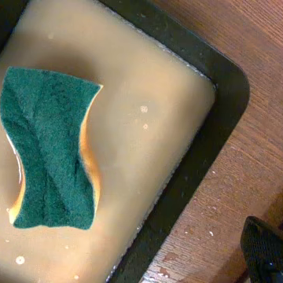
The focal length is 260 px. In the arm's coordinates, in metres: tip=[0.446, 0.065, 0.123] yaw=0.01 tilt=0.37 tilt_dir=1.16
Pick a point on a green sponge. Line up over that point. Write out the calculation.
Green sponge: at (50, 149)
Going straight down, the gripper lands at: (95, 169)
Error right in the picture ≈ -0.033 m
Error up in the picture ≈ 0.017 m
Picture right, in the arm's axes = (cos(yaw), sin(yaw)) = (cos(0.01), sin(0.01)) = (1.000, 0.010)
Picture up, in the arm's axes = (-sin(yaw), cos(yaw)) = (-0.010, 1.000)
Move = error right · picture right + error up · picture up = -0.033 · (1.000, 0.010) + 0.017 · (-0.010, 1.000) = (-0.033, 0.017) m
Target = tip + move = (0.446, 0.065) + (-0.033, 0.017) = (0.413, 0.082) m
Distance to move = √((-0.033)² + 0.017²) = 0.037 m
Already lined up (within 0.02 m)? 0.037 ≥ 0.02, so no
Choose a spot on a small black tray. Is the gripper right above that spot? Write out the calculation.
Small black tray: at (212, 134)
Going straight down, the gripper lands at: (95, 169)
Error right in the picture ≈ 0.097 m
Error up in the picture ≈ 0.027 m
Picture right, in the arm's axes = (cos(yaw), sin(yaw)) = (cos(0.01), sin(0.01)) = (1.000, 0.010)
Picture up, in the arm's axes = (-sin(yaw), cos(yaw)) = (-0.010, 1.000)
Move = error right · picture right + error up · picture up = 0.097 · (1.000, 0.010) + 0.027 · (-0.010, 1.000) = (0.097, 0.028) m
Target = tip + move = (0.446, 0.065) + (0.097, 0.028) = (0.543, 0.093) m
Distance to move = √(0.097² + 0.028²) = 0.101 m
Lined up (within 0.02 m)? 0.101 ≥ 0.02, so no
